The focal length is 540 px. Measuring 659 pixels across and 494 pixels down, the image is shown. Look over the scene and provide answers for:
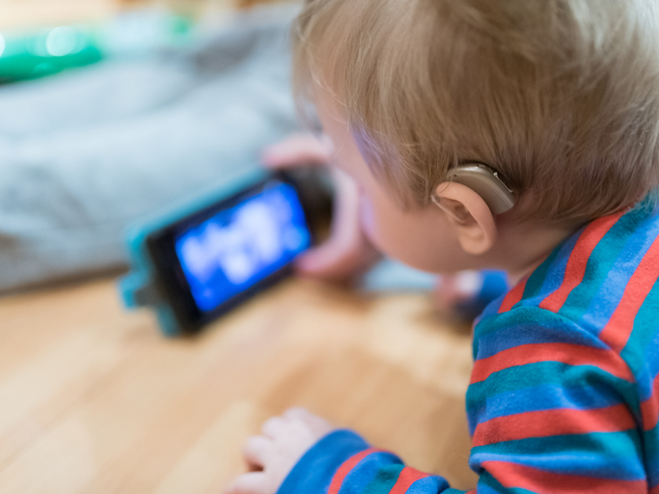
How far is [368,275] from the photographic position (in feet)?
2.29

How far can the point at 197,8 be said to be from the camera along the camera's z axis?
1.88m

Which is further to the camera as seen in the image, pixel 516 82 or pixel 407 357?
pixel 407 357

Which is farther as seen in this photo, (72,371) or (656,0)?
(72,371)

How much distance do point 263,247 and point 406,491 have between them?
36 cm

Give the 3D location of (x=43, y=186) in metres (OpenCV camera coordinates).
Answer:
(-0.33, -0.07, 0.64)

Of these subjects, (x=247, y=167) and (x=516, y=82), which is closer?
(x=516, y=82)

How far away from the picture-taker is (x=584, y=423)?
1.03 ft

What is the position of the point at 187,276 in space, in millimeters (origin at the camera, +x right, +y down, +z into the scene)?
(-151, 31, 577)

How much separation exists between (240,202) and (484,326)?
1.14 feet

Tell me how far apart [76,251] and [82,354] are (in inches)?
5.6

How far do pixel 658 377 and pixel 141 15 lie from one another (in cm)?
126

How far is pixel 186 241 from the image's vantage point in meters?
0.57

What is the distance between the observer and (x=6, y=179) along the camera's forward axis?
62 centimetres

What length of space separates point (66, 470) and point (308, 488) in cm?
20

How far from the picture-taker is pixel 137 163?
2.25 ft

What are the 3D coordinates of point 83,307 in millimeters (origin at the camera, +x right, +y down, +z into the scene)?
(-285, 70, 630)

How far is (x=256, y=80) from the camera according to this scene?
0.85 m

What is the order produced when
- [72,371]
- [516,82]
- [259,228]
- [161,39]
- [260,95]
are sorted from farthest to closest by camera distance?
[161,39] → [260,95] → [259,228] → [72,371] → [516,82]

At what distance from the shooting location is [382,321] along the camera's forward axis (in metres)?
0.63

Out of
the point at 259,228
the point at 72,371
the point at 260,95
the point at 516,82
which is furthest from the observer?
the point at 260,95

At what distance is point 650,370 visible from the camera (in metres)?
0.33

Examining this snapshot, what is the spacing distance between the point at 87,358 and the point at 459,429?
14.9 inches
